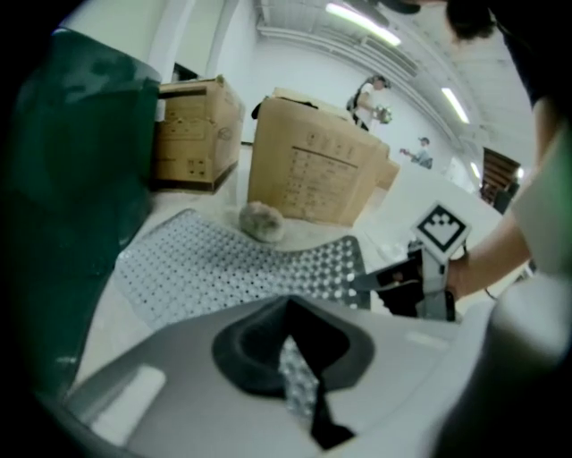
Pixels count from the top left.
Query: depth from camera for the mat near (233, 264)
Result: Around 36.2cm.
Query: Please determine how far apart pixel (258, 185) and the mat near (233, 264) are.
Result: Around 30.9cm.
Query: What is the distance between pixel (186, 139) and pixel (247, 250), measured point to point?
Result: Around 56.2cm.
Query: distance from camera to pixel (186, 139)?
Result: Around 44.1cm.
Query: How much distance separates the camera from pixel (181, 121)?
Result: Around 38.5cm.
